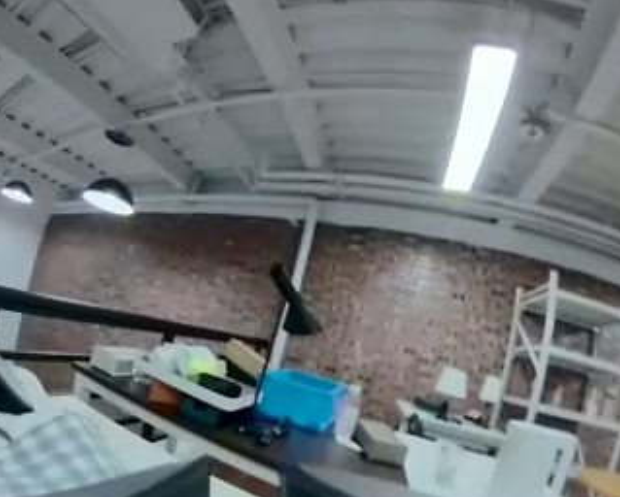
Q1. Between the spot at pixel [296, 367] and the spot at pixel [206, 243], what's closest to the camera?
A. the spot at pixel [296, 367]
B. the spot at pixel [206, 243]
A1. A

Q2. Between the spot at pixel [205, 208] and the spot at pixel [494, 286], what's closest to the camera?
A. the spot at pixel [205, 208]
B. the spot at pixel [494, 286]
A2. B

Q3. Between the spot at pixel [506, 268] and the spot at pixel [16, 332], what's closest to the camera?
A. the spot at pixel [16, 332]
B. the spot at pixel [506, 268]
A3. B

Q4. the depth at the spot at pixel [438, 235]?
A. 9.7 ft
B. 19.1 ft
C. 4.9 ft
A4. A

